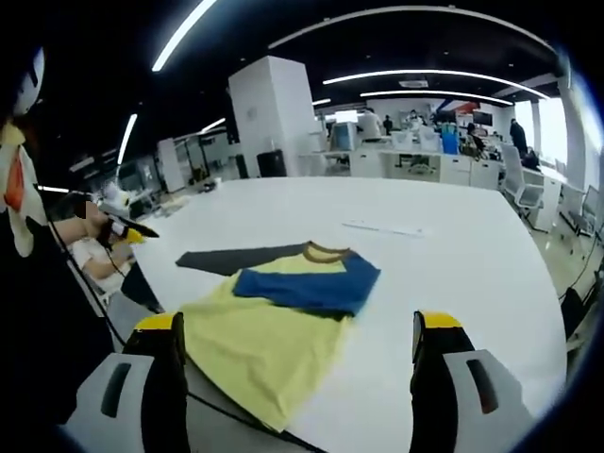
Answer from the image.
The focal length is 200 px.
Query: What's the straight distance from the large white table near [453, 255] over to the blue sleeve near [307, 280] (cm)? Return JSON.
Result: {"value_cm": 38.9}
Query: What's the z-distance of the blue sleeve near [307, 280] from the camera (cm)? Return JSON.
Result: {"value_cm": 44.5}
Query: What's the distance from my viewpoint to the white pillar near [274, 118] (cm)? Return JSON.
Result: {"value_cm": 275.9}
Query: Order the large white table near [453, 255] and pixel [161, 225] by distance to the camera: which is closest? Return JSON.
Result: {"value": "large white table near [453, 255]"}
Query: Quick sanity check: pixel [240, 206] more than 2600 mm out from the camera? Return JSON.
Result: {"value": false}
